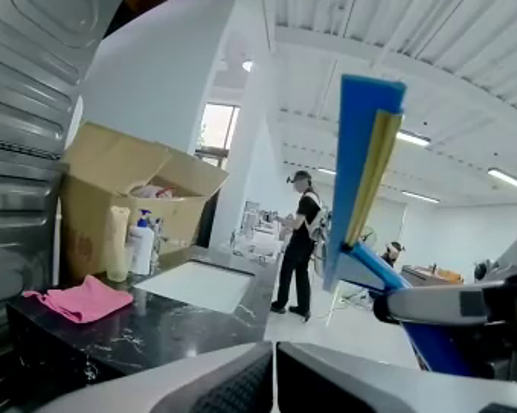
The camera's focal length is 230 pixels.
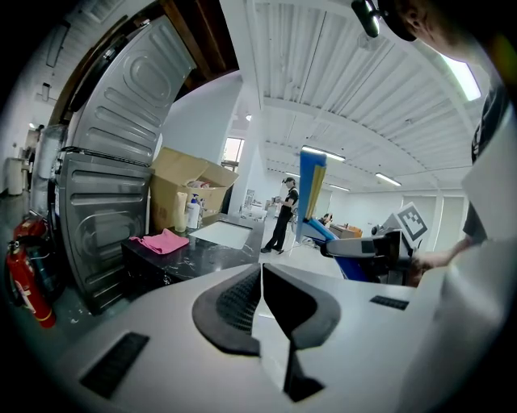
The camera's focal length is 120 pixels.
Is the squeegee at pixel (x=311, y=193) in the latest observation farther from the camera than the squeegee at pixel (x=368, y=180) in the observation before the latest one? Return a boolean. True
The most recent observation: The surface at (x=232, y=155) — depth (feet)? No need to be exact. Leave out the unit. 14
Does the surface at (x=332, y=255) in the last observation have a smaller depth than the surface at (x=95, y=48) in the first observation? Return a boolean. True
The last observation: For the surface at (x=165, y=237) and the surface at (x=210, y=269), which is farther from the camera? surface at (x=165, y=237)
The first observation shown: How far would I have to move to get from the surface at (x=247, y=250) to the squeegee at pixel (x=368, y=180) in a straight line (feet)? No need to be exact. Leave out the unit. 6
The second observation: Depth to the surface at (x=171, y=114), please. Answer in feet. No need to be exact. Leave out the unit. 4
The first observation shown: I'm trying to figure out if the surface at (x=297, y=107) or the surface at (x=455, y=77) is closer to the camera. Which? surface at (x=455, y=77)
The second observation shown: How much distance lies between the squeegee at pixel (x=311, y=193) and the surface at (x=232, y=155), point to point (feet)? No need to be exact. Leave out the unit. 15
